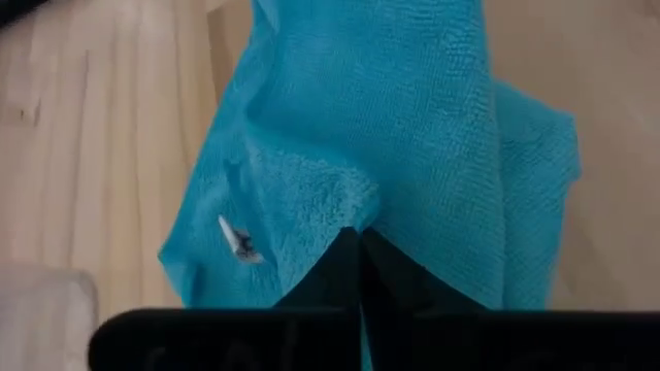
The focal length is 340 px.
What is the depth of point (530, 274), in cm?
11.7
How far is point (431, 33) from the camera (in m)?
0.12
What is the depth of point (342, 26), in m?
0.14
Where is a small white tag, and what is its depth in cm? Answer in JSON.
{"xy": [239, 242], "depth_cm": 15.5}
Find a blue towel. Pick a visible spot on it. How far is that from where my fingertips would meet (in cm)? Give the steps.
Where the fingertips would meet: at (363, 247), depth ≈ 11.0 cm
Blue towel: at (413, 155), depth ≈ 12.5 cm
Forward = object depth - fingertip depth = 12.5 - 11.0 = 1.5 cm
Right of the fingertips ≈ 2.0 cm
Down from the fingertips ≈ -3.2 cm
Distance = sqrt(forward^2 + right^2 + down^2) = sqrt(1.5^2 + 2.0^2 + (-3.2)^2) = 4.1 cm
